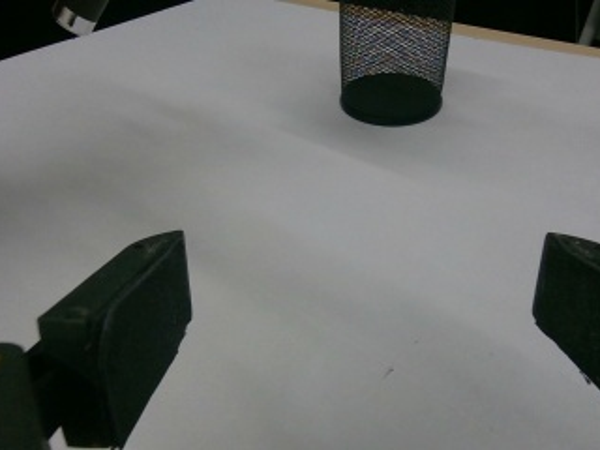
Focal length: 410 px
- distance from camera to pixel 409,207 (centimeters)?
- 23.9 centimeters.
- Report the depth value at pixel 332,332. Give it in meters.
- 0.184 meters.
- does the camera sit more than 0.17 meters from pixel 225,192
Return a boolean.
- True
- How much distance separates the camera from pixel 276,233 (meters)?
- 0.233 meters.
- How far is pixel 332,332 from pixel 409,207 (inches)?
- 3.8 inches.
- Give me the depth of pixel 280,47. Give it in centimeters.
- 44.1 centimeters.
